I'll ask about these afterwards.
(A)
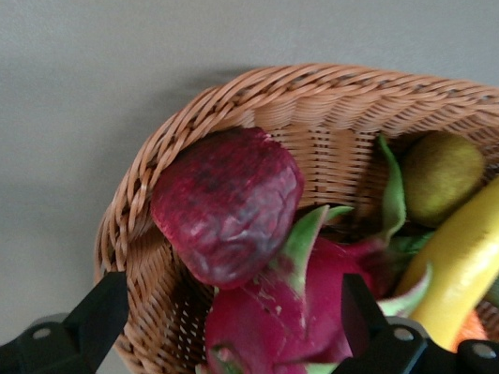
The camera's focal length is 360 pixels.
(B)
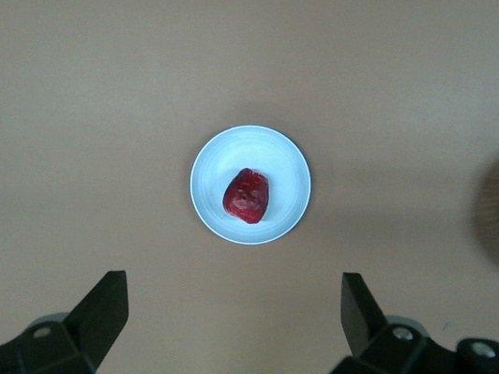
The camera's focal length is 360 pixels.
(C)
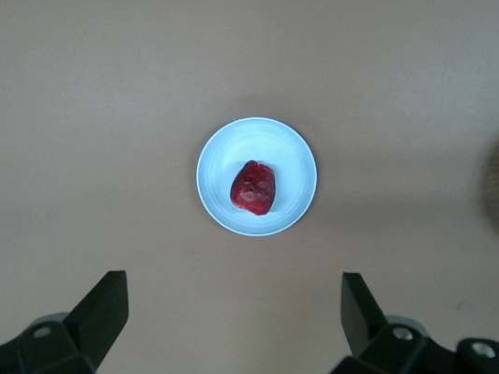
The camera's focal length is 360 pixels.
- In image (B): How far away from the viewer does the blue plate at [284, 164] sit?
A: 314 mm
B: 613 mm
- B: 613 mm
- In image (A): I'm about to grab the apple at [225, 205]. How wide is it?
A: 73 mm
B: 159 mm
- A: 73 mm
